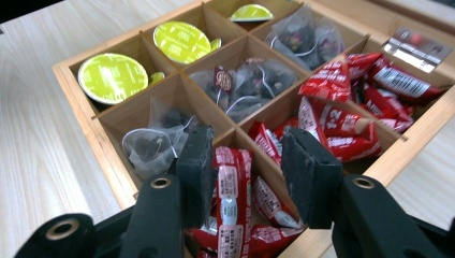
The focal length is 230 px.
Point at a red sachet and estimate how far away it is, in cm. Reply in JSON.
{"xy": [412, 89], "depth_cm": 16.8}
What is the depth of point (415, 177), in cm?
19.7
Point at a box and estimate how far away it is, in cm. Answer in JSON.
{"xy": [106, 120], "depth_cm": 16.5}
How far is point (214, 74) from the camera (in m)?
0.17
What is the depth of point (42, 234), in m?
0.05
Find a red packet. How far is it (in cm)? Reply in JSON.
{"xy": [327, 85], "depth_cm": 13.9}
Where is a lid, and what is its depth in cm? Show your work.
Pixel: (113, 79)
Edge pixels: (84, 90), (137, 63)
Size in the image = √((137 - 84)² + (90 - 63)²) = 59 px
True size ≈ 5.1 cm
Distance = focal length × true size / size in the image = 230 × 5.1 / 59 = 19.9 cm
